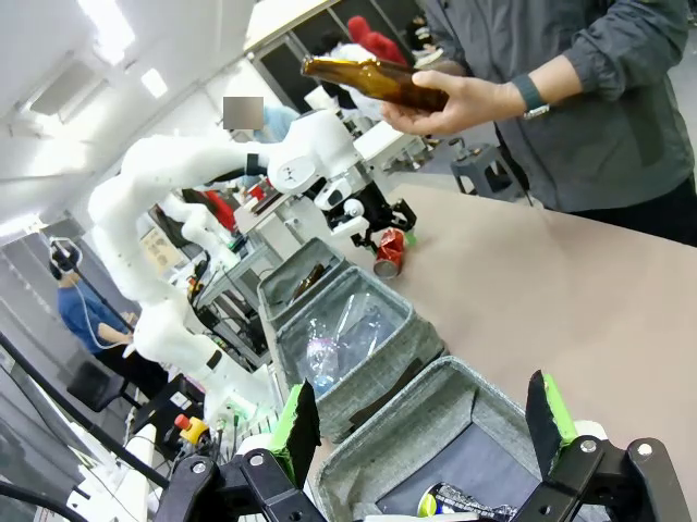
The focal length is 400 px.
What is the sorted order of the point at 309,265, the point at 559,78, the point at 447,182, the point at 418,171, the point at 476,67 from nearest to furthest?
the point at 559,78 < the point at 476,67 < the point at 309,265 < the point at 447,182 < the point at 418,171

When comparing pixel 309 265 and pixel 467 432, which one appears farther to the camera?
pixel 309 265

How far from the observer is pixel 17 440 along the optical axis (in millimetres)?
2284

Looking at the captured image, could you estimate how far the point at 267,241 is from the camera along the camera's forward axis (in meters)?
2.720

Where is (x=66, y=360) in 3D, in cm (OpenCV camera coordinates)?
(-290.8, 92.2, 342.1)

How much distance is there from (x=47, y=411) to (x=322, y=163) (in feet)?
3.310

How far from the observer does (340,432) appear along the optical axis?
1.714ft

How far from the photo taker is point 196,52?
4064 millimetres

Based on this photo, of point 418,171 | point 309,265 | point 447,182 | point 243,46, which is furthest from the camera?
point 243,46

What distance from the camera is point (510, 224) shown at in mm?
675

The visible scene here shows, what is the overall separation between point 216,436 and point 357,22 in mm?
4048

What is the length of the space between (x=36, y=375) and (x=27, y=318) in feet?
12.686

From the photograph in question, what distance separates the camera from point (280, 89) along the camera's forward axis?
552.9cm

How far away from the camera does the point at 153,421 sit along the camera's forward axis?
209.3cm

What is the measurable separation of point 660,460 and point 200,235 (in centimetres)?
251.0

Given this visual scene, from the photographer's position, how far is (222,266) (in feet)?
7.848

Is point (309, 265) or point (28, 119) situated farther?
point (28, 119)

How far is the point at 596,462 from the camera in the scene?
0.071 meters

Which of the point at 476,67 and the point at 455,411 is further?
the point at 476,67

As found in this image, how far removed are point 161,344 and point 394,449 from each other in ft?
2.292

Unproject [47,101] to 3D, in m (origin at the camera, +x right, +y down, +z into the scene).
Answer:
(-2.322, -1.349, 2.293)

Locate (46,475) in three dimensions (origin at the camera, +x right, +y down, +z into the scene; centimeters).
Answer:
(-248.8, 170.2, 233.9)

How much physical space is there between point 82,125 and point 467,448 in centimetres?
429.3
